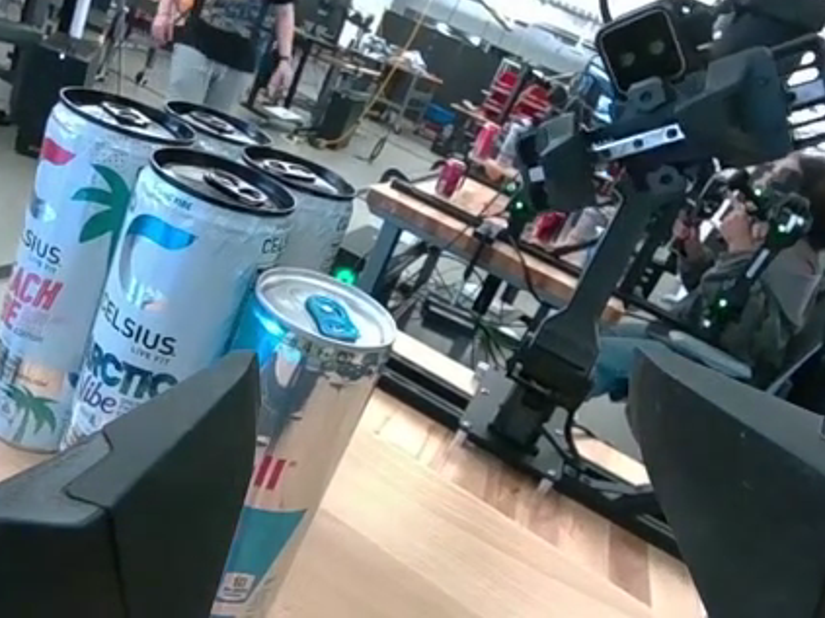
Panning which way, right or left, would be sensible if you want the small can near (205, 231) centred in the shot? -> Left
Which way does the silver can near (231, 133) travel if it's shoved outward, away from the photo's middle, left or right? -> Left
